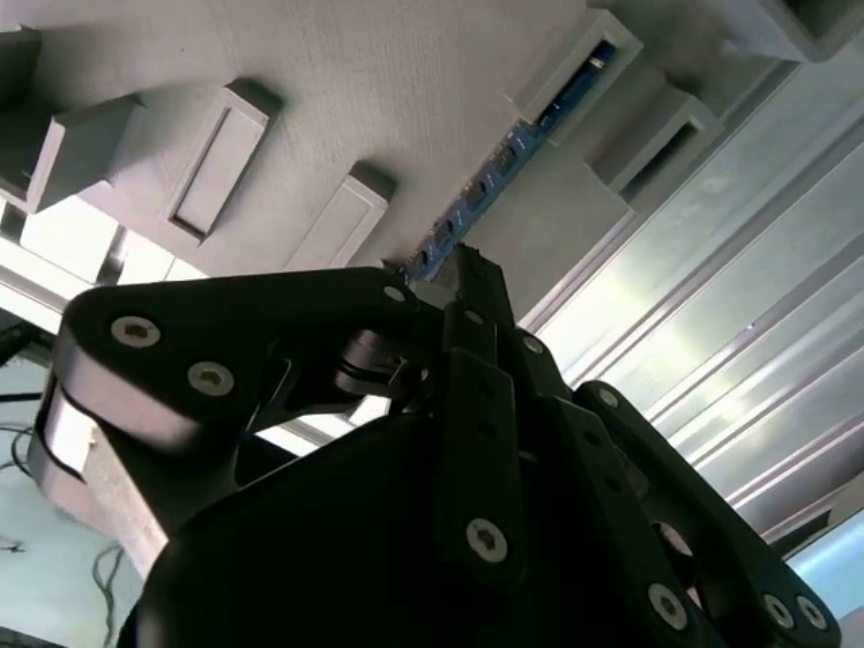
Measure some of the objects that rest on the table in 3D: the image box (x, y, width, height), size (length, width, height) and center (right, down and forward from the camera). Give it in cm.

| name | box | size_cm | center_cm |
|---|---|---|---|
| gray plastic slot holder | [506, 9, 137, 137] | [3.4, 1.7, 2.7] | [4.1, -7.7, 16.1] |
| gray plastic slot holder | [589, 86, 131, 118] | [3.4, 1.7, 2.7] | [6.9, -5.9, 17.3] |

